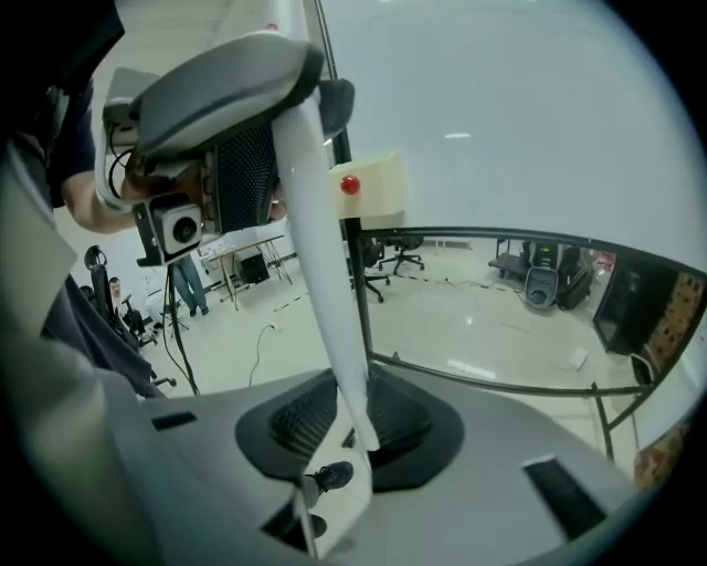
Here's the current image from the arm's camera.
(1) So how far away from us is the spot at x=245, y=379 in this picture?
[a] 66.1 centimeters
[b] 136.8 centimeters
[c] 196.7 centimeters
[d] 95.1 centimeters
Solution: [d]
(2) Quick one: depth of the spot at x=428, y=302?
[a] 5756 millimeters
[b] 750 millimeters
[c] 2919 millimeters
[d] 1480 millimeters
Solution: [d]
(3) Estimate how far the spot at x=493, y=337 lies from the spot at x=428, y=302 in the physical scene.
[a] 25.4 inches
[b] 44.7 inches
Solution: [a]
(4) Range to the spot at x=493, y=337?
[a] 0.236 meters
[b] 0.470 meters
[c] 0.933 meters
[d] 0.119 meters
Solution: [c]
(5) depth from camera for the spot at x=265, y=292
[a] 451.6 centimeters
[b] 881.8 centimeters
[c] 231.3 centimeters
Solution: [c]
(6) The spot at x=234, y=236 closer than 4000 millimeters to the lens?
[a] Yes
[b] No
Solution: [a]
